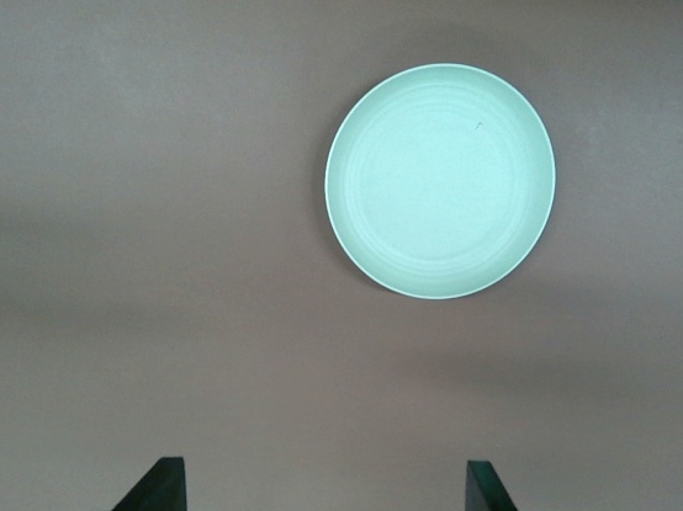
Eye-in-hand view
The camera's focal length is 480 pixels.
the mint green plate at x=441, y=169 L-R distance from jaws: 0.094 m to the right
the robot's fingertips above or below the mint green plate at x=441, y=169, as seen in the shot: below
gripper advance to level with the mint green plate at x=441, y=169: 0.334 m
